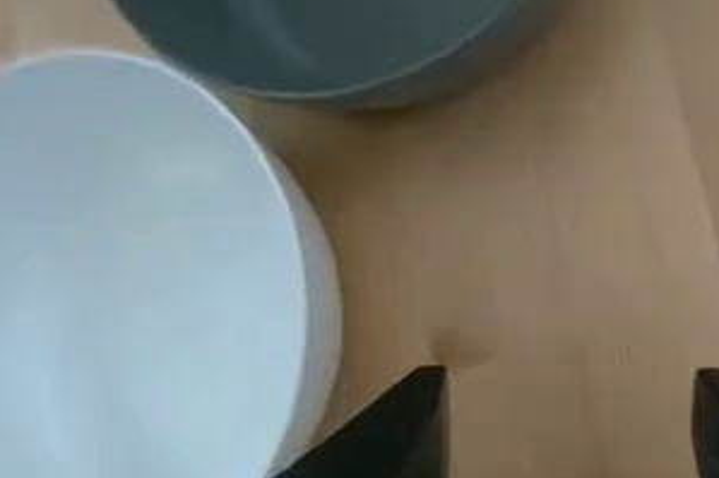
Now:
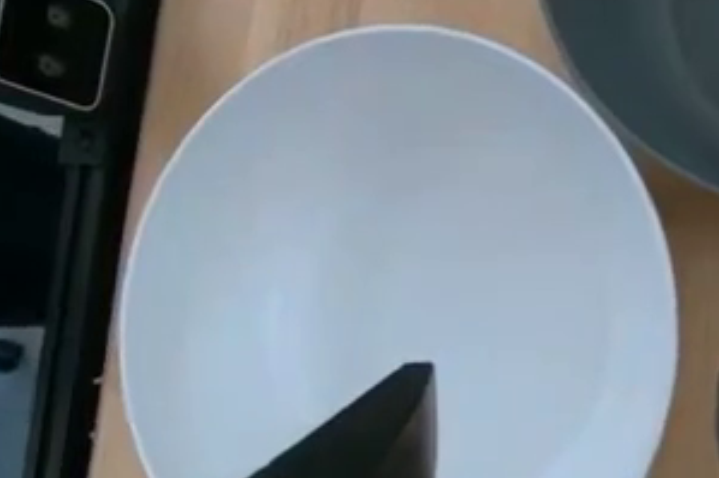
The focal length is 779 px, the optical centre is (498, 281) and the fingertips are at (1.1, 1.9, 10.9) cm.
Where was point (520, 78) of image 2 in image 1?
[126, 77]
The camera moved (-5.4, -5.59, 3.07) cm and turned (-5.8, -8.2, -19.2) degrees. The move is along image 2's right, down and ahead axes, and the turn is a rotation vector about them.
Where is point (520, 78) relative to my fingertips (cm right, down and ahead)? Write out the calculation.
In image 1: (126, 77)
Lens distortion: small
Without the rotation = (126, 77) rotated by (5.8, 8.2, 19.2) degrees = (339, -89)
Shift in x = 339 - 520 = -181 px
Pixels from centre = 339 - 498 = -159 px
Depth = (focal length * move right - pixels from centre * move ahead) / shift = (779 * (-5.4) - (-159) * 3.07) / (-181) = (-4206.6 - (-488.13)) / (-181) = -3718.47 / (-181) = 20.5 cm
Right of the camera = (x - centre x) * depth / focal length = (520 - 498) * 20.5 / 779 = 0.6 cm
Down from the camera = (y - centre y) * depth / focal length = (78 - 281) * 20.5 / 779 = -5.3 cm
From the fingertips = (right, down, depth) - fingertips = (0.6, -5.3, 20.5) - (1.1, 1.9, 10.9) = (-0.5, -7.2, 9.6) cm
Between the fingers? no
